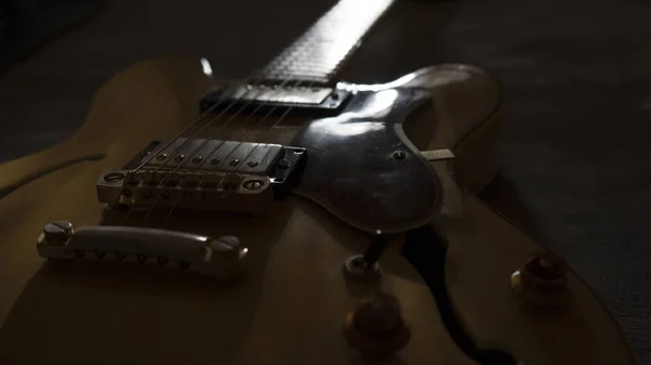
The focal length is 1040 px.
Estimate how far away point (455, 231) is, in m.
0.51
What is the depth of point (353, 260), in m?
0.49
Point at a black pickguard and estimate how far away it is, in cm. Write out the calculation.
Location: (370, 164)
Opposite edges: (341, 113), (407, 229)
Size in pixels = √((407 − 341)² + (229 − 113)²) = 133 px
True size ≈ 7.0 cm
Depth = focal length × true size / size in pixels = 1040 × 7.0 / 133 = 54.7 cm
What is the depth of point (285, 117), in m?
0.63
